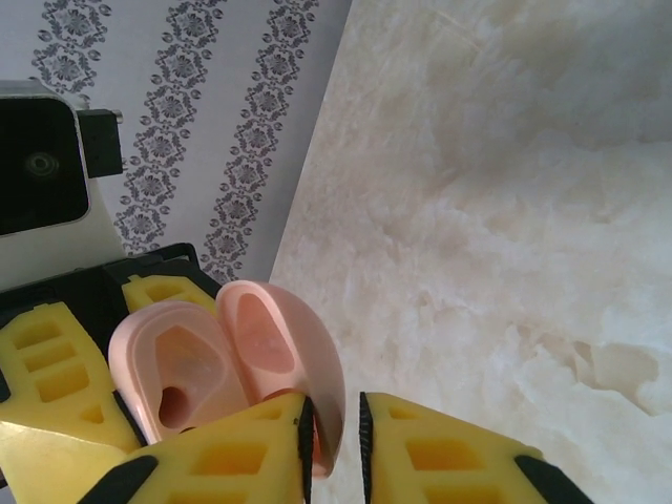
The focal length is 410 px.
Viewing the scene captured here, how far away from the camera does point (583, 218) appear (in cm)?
22.9

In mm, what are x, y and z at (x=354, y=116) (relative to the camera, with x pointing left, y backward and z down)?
(-23, -523, -178)

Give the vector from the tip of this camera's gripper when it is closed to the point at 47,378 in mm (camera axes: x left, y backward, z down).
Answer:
(72, -7, -5)

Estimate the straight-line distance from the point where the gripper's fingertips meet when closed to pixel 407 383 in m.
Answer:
0.247

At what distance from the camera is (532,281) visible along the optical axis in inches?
9.79

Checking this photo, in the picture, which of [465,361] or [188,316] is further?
[465,361]

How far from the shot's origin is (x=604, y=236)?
8.53 inches

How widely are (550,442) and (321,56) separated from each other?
25.24 inches

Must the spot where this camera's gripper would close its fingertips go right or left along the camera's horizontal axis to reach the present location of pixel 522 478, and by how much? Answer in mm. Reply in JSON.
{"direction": "right", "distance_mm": 25}

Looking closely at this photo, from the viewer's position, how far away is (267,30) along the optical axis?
63.3 cm

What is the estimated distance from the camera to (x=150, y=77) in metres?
0.583

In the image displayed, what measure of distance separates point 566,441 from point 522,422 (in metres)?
0.026

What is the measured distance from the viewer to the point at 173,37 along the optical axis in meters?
0.583

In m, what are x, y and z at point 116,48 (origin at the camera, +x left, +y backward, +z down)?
(0.301, -0.558, -0.284)

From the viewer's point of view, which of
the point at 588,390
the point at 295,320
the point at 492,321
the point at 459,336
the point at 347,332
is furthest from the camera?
the point at 347,332

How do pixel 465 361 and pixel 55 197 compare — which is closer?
pixel 55 197

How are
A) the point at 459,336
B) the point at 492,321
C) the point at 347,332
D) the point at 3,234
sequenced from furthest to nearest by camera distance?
1. the point at 347,332
2. the point at 459,336
3. the point at 492,321
4. the point at 3,234

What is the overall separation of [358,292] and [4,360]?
0.332 meters

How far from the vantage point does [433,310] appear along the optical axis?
320 mm

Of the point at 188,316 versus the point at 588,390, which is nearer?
the point at 188,316

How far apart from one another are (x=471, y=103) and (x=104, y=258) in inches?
11.52

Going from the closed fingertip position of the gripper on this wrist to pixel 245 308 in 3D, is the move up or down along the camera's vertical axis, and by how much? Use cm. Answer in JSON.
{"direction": "up", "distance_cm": 2.3}

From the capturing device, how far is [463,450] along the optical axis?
0.068 m

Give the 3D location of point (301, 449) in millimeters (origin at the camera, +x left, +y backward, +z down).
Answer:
(6, -70, 33)

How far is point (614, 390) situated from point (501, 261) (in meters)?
0.100

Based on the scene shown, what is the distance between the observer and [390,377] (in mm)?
347

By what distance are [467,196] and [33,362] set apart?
283 mm
